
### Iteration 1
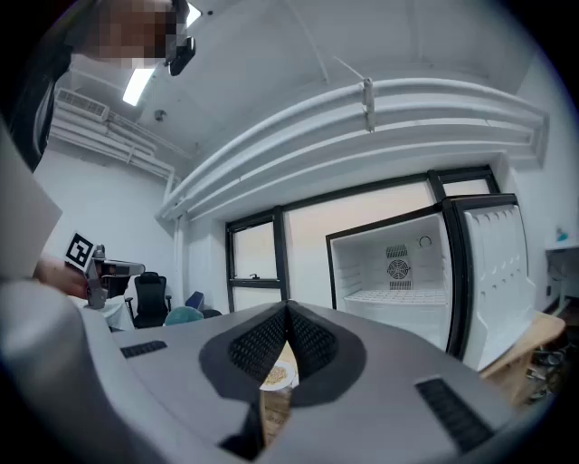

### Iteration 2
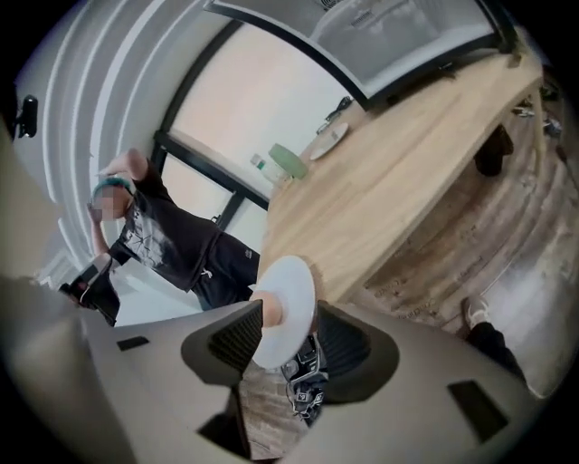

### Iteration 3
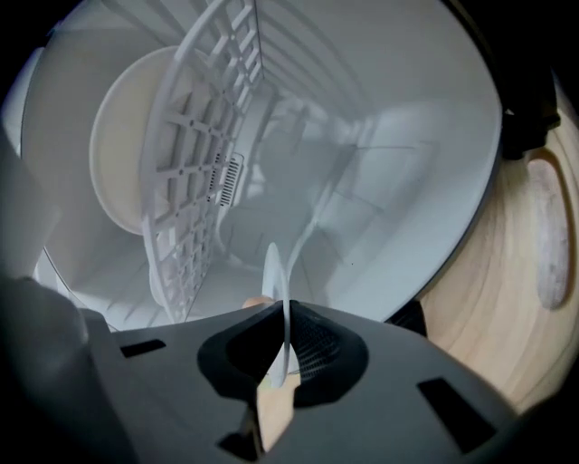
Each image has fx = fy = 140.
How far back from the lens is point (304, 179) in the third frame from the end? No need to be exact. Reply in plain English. Estimated at 1.2m.
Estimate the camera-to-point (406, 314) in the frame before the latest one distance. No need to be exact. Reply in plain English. Roughly 0.5m from the viewpoint.
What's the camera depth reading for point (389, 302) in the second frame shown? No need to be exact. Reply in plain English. The camera is 0.6m from point (389, 302) in the second frame shown.
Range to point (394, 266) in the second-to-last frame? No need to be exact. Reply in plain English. I'd estimate 0.7m.
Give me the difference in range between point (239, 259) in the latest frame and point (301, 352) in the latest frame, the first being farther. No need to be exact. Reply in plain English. About 0.2m.
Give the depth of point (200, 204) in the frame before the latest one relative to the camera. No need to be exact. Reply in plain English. The camera is 1.1m from point (200, 204) in the frame before the latest one.
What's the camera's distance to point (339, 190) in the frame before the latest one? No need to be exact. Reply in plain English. That's 0.2m.
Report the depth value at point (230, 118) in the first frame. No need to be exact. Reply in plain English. Close to 1.5m.
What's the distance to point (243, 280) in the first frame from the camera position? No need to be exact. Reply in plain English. Somewhere near 1.7m.
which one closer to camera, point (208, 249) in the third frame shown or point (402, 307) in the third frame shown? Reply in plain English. Going with point (402, 307) in the third frame shown.
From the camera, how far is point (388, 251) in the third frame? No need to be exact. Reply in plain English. Depth: 0.1m.
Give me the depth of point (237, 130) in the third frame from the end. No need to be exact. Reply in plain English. About 1.5m.
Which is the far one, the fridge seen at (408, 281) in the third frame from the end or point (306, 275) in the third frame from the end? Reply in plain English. Point (306, 275) in the third frame from the end is more distant.
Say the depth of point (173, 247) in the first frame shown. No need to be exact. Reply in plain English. Depth: 1.8m.
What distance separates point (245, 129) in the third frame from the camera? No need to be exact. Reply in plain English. 0.2m.
